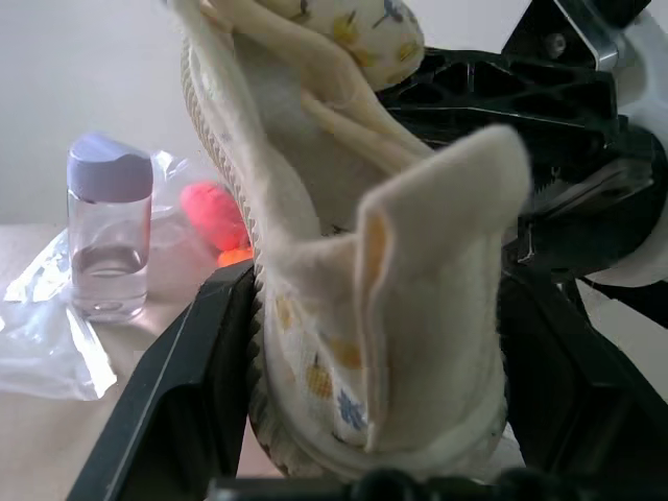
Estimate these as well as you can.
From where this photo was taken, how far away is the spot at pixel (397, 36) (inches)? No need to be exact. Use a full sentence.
Measured from the camera, the spot at pixel (397, 36) is 3 in away.

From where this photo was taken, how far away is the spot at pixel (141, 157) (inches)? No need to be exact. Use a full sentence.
Measured from the camera, the spot at pixel (141, 157) is 11 in away.

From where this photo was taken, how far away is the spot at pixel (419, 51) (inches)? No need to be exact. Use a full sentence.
Measured from the camera, the spot at pixel (419, 51) is 3 in away.

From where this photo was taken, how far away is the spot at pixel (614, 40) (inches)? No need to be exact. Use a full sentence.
Measured from the camera, the spot at pixel (614, 40) is 4 in away.

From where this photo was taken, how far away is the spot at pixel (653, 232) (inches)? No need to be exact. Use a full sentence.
Measured from the camera, the spot at pixel (653, 232) is 5 in away.

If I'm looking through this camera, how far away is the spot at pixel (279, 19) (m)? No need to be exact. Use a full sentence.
The spot at pixel (279, 19) sits 0.07 m from the camera.

